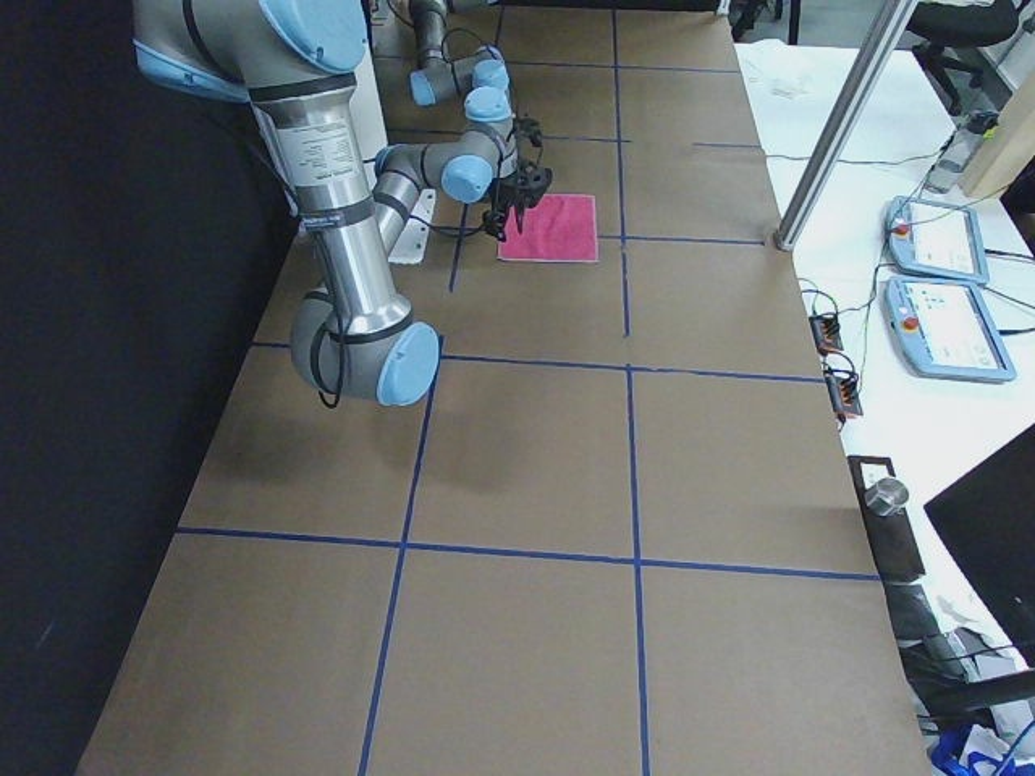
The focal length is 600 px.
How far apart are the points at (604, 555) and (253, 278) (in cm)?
106.8
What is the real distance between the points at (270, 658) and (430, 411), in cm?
49.7
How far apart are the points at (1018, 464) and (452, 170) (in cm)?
92.4
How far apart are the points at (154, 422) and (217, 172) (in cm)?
52.6
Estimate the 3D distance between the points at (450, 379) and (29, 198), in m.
0.71
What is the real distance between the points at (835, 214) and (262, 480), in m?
1.62
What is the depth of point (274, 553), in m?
1.01
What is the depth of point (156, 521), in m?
1.15
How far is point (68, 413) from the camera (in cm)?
87.6
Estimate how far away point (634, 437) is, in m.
1.15
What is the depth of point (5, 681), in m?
0.81
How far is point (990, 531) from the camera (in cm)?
87.8
